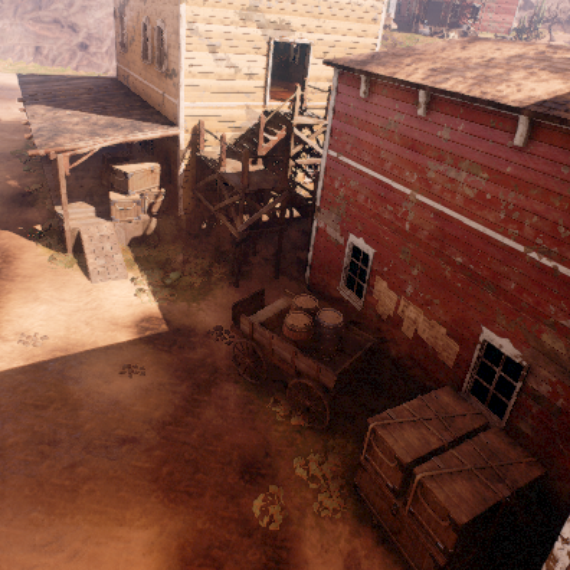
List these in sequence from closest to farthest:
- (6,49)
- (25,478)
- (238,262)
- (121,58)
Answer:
(25,478), (238,262), (121,58), (6,49)

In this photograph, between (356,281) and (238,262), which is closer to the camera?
(356,281)

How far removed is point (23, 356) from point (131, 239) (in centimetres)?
599

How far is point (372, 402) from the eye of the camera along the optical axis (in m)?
11.3

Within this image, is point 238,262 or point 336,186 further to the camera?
point 238,262

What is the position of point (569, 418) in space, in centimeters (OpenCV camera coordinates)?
(439, 200, 750)

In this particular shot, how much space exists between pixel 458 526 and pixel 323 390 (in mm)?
3627

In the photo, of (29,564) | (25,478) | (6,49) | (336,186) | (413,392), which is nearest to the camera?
(29,564)

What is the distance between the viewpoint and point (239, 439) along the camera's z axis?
396 inches

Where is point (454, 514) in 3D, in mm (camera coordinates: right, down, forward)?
(2437, 3252, 7181)

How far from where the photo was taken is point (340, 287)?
12.1 m

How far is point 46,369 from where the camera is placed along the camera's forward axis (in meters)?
11.1

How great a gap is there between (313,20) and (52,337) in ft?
43.1

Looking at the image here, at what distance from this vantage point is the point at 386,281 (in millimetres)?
10515

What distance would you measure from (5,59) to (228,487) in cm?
5546

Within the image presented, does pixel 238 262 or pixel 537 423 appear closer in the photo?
pixel 537 423

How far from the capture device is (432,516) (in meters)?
7.66

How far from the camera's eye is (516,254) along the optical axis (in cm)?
757

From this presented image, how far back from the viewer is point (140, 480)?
29.8 feet

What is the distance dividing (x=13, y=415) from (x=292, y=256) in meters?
9.89

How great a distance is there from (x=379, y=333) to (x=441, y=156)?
4502mm

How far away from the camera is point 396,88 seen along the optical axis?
29.4 ft

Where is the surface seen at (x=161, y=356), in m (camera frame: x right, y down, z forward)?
(-3.10, 1.72, 11.88)
